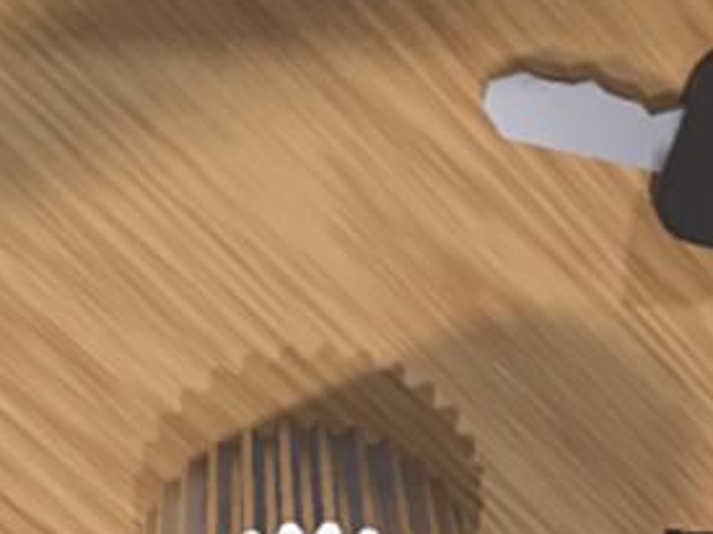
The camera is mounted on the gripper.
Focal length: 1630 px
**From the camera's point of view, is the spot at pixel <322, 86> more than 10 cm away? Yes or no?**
Yes

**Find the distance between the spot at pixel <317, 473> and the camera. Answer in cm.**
17.4 cm

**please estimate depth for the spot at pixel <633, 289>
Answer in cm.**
17.8 cm

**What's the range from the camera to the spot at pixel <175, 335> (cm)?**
17.6 cm

